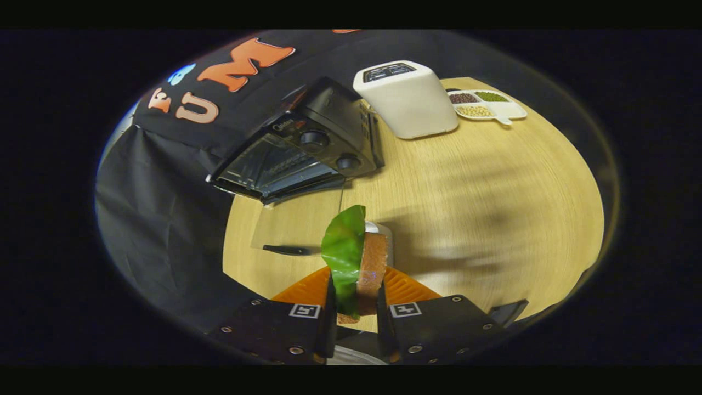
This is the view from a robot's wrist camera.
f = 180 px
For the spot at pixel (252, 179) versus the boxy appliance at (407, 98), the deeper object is the spot at pixel (252, 179).
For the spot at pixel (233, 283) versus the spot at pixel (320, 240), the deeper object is the spot at pixel (233, 283).
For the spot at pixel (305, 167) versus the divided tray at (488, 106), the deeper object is the spot at pixel (305, 167).
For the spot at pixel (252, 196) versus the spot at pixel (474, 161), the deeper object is the spot at pixel (252, 196).
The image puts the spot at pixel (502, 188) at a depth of 7.1 in.
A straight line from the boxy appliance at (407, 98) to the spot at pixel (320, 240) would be 11.9 in long.
